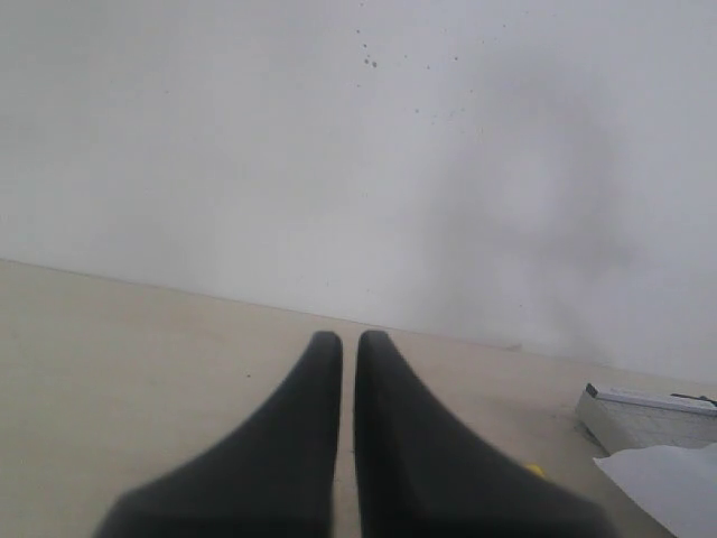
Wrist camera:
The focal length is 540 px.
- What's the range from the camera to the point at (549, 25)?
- It's 0.615 m away.
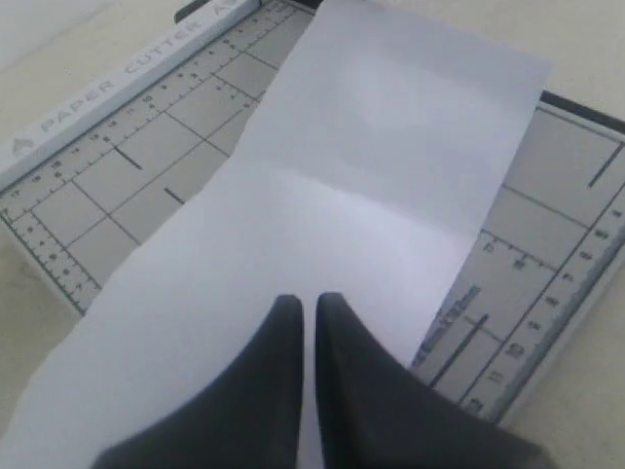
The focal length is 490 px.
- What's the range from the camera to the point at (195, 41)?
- It's 0.245 m away.
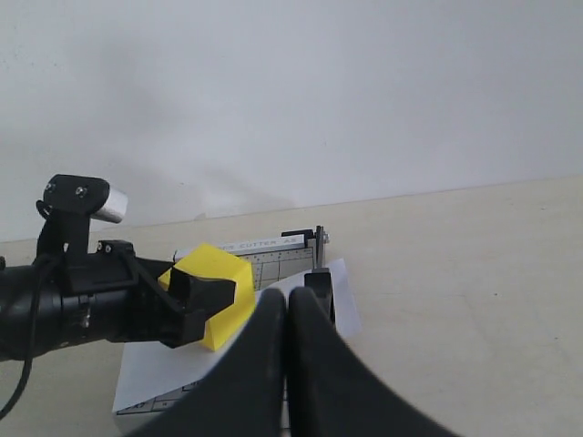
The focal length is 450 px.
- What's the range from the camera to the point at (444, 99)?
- It's 0.591 m away.
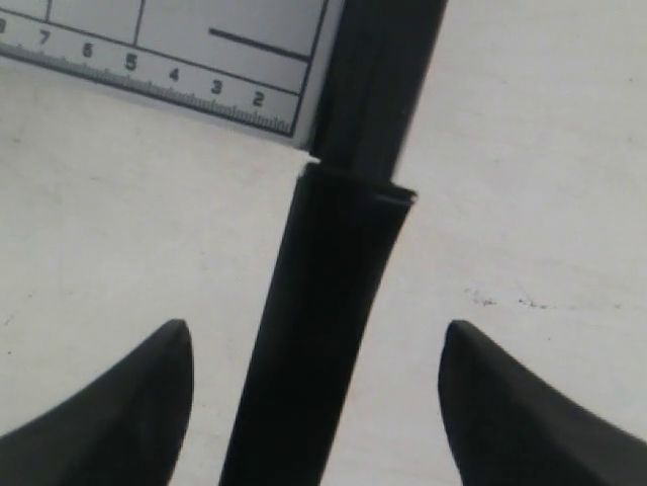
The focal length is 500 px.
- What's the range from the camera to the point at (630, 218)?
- It's 0.163 m away.
